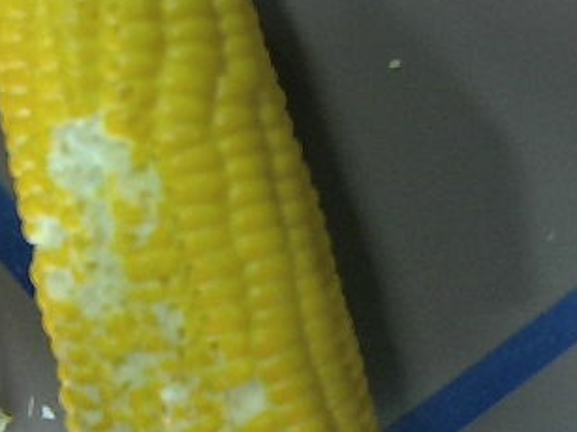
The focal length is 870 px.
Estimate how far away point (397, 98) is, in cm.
17.2
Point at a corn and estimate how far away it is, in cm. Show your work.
Position in the image: (217, 404)
Edges: (18, 198), (290, 130)
Size in pixels = sqrt((290 - 18)^2 + (198 - 130)^2) = 280 px
Actual size: about 4.4 cm
Distance from the camera = focal length * actual size / size in pixels = 870 * 4.4 / 280 = 13.7 cm
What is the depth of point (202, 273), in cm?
12.9
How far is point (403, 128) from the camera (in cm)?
17.3
